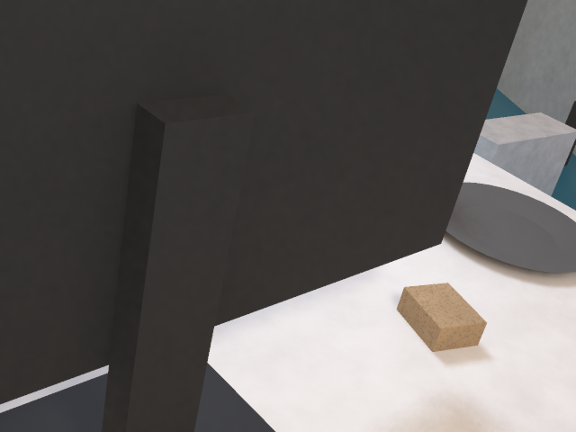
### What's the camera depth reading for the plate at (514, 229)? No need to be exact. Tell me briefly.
About 96 cm.

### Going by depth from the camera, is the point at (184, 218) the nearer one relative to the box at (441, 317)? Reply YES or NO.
YES

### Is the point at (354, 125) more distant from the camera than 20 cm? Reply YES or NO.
YES

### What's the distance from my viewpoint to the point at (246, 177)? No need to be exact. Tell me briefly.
The depth is 43 cm.

